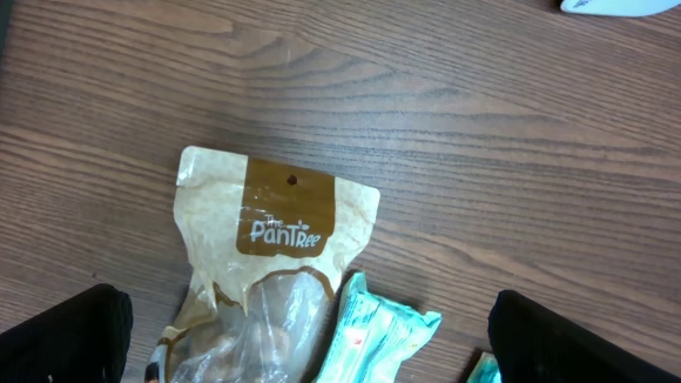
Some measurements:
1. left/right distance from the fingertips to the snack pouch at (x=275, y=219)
0.020 m to the left.
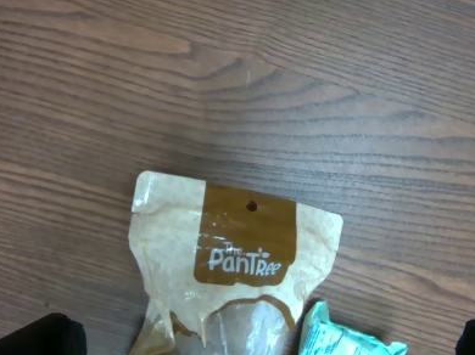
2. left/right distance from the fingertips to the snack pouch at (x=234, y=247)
0.020 m to the left.
